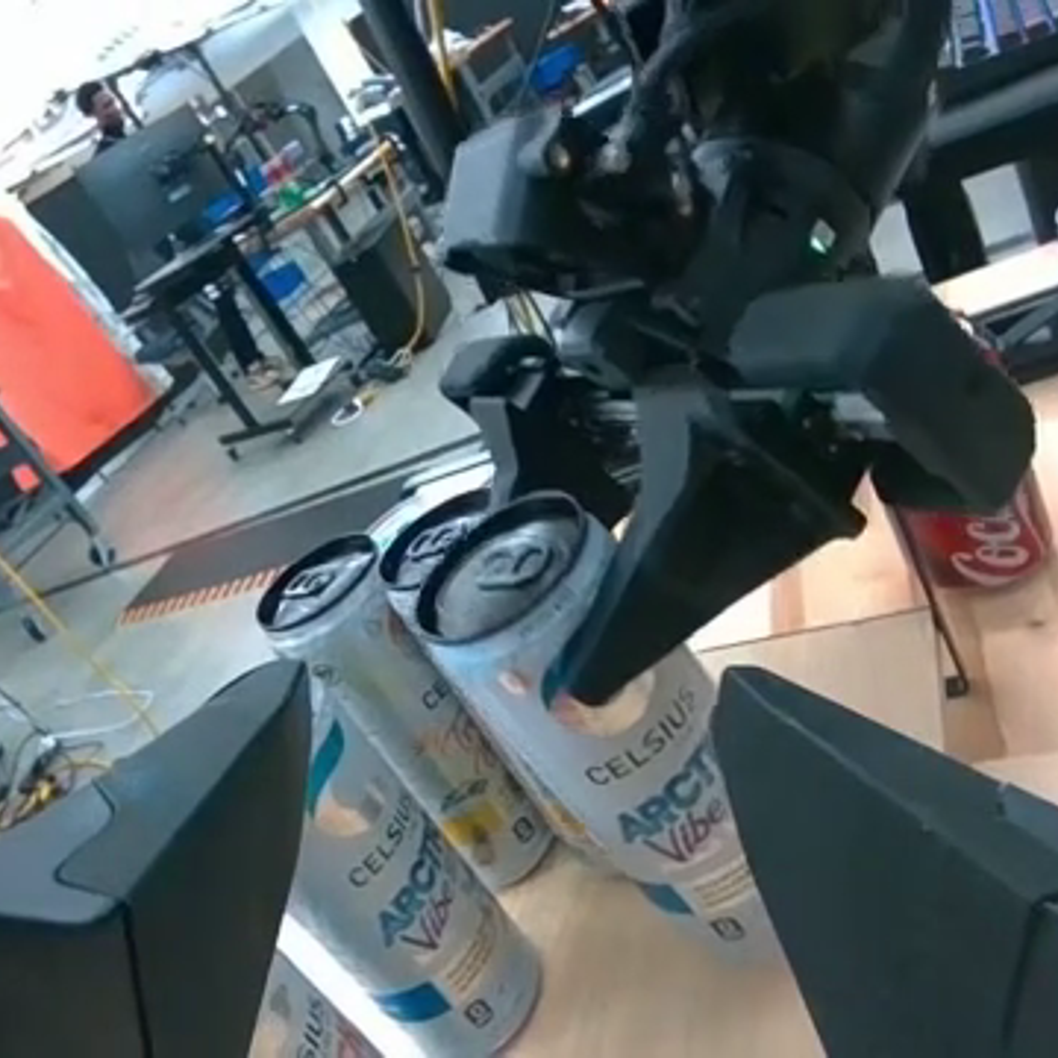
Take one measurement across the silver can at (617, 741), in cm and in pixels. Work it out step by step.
Physical size ≈ 5.5 cm
Opposite edges: (550, 793), (707, 675)
Size in pixels = √((707 - 550)² + (793 - 675)²) = 196 px
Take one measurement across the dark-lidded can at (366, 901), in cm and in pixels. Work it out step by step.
Physical size ≈ 5.2 cm
Opposite edges: (317, 942), (442, 839)
Size in pixels = √((442 - 317)² + (942 - 839)²) = 162 px
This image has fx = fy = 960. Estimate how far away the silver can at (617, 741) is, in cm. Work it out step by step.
Depth = focal length × physical size / size in pixels = 960 × 5.5 / 196 = 26.9 cm
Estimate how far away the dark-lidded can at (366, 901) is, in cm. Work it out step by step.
Depth = focal length × physical size / size in pixels = 960 × 5.2 / 162 = 30.8 cm
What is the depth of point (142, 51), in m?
4.826
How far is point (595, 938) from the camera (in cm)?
35.8
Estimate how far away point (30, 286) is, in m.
5.215
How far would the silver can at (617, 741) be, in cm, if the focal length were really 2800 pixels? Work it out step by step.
Depth = focal length × physical size / size in pixels = 2800 × 5.5 / 196 = 78.6 cm
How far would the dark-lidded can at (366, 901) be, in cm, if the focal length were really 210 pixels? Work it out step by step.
Depth = focal length × physical size / size in pixels = 210 × 5.2 / 162 = 6.7 cm
